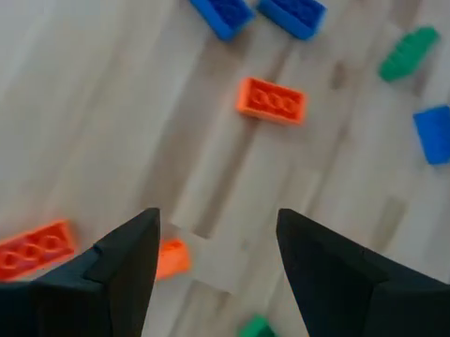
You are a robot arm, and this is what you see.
Query: Which way should the green block at x=409, y=53 be pushed to move it toward the middle of the photo, left or right?
Result: left
Query: If the robot collected items in top-down order as shown in the photo, which of the single blue block at x=437, y=134 or the green block at x=409, y=53 would be collected later?
Result: the single blue block
Query: If the photo is revealed on screen with a downward wipe, which of the green block at x=409, y=53 or the single blue block at x=437, y=134 shows up first?
Result: the green block
